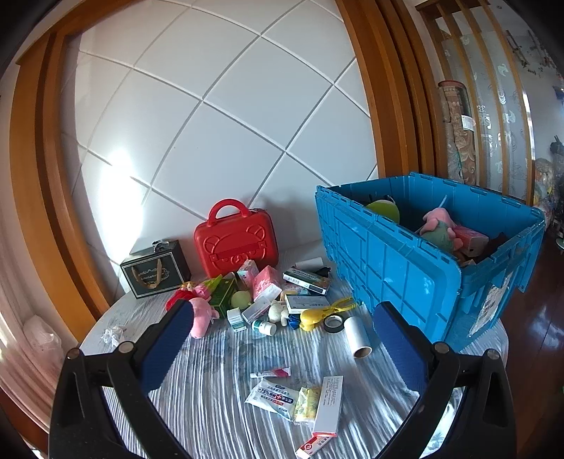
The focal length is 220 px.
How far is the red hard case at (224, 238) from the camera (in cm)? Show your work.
Actual span ≈ 28.9 cm
Endpoints: (195, 244), (273, 228)
Span in the image = √((273 - 195)² + (244 - 228)²) = 80 px
Distance = focal length · actual span / span in the image = 220 · 28.9 / 80 = 79.5 cm
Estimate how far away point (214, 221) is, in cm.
76.0
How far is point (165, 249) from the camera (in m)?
0.786
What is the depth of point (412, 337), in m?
0.072
